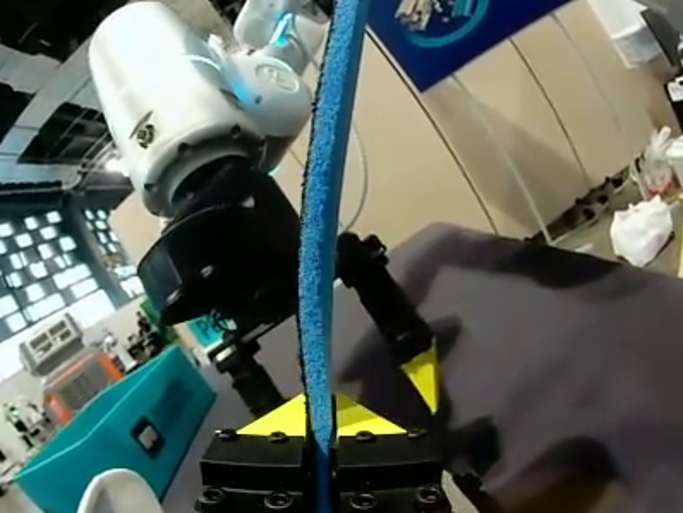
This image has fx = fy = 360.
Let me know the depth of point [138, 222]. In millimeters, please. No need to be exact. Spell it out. Two thousand three hundred eighty-eight millimetres
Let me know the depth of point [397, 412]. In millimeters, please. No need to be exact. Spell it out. Three hundred thirty-eight millimetres
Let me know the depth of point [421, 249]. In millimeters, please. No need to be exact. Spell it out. Eight hundred fifteen millimetres
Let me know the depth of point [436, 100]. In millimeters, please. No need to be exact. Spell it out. One thousand nine hundred one millimetres
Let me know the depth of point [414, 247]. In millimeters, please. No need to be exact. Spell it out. Eight hundred sixty-four millimetres
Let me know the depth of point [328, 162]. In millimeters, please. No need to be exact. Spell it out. Eighty millimetres
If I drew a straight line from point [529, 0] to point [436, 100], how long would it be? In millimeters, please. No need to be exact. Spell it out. Eight hundred twenty-three millimetres
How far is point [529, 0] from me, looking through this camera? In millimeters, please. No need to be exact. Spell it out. One thousand two hundred seventeen millimetres
